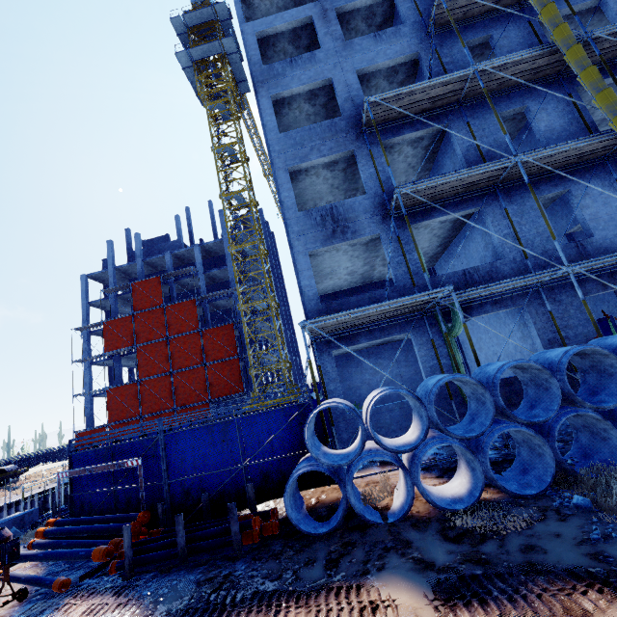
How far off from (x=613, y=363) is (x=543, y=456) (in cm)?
231

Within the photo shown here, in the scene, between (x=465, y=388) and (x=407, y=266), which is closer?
(x=465, y=388)

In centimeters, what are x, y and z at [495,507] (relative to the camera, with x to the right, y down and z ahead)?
(316, 337, 522)

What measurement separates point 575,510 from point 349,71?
1673 centimetres

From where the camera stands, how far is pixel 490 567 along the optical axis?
13.3 feet

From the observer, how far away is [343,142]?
13133 millimetres

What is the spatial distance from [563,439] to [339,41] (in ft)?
58.2

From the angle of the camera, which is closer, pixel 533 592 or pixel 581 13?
pixel 533 592

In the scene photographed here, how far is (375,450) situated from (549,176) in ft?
40.8

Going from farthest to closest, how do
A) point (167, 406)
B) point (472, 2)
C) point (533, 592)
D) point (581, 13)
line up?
1. point (167, 406)
2. point (581, 13)
3. point (472, 2)
4. point (533, 592)

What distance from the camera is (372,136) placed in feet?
42.7

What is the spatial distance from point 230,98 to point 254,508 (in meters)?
32.8

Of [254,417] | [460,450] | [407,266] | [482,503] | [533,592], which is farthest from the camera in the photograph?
[407,266]

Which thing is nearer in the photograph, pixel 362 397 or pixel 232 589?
pixel 232 589

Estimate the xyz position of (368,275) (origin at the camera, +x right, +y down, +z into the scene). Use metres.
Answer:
(3.56, -1.96, 18.22)

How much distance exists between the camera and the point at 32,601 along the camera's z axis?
572 centimetres

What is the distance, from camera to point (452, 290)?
25.9ft

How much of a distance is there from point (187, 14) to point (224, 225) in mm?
20397

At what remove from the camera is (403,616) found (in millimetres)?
3469

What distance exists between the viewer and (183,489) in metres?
7.60

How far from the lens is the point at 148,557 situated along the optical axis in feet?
19.1

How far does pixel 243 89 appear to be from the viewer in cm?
3328

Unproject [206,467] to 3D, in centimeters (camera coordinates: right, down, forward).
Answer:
(-252, 394, 766)
